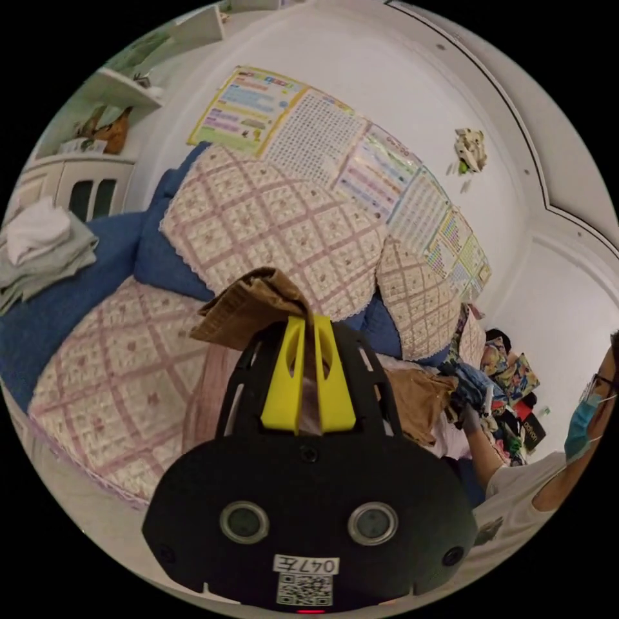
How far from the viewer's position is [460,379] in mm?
1493

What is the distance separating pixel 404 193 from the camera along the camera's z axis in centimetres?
178.2

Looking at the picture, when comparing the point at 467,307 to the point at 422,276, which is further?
the point at 467,307

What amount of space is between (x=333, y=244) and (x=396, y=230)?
51.48 inches

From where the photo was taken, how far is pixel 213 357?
815 mm

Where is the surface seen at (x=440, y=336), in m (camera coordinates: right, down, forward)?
(1.609, 0.279, 1.957)

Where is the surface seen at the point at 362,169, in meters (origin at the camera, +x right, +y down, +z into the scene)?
(0.533, -1.600, 1.574)

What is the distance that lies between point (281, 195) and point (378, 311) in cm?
126.8

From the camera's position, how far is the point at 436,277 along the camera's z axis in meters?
1.788

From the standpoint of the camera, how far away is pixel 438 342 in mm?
1950

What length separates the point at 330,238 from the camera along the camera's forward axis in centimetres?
123.9

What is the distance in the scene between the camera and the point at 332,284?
1311mm

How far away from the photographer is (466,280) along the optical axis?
2.720 m

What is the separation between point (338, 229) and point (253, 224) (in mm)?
610

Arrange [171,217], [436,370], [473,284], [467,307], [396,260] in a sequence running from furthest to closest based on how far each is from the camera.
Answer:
[473,284] > [467,307] > [436,370] > [396,260] > [171,217]

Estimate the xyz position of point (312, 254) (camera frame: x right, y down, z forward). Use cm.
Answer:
(-0.9, -41.7, 121.2)

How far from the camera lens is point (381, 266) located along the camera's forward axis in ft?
5.066

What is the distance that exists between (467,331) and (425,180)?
7.790 feet

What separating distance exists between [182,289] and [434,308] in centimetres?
237.6

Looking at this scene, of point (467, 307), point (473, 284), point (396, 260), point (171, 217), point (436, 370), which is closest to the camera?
point (171, 217)

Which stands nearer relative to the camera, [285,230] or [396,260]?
[285,230]

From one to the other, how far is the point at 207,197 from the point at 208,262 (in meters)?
0.440
